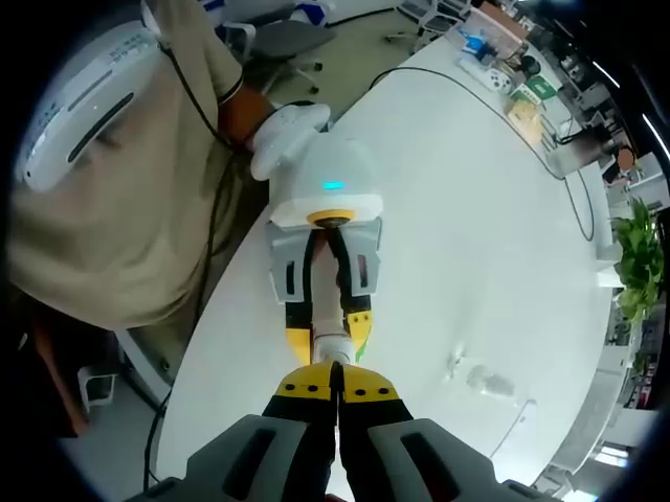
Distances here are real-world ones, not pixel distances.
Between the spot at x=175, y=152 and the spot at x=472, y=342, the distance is 0.438 meters.
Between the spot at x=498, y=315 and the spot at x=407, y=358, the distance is 0.160 meters.
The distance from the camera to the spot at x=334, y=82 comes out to 1.143 meters.
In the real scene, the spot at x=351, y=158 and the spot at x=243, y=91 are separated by 0.307 meters, point to point.
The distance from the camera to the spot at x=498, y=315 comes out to 0.262 meters.
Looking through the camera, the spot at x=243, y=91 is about 0.255 meters away.
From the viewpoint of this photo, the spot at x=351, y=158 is 0.110 meters away.
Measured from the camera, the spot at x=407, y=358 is 0.234 meters away.
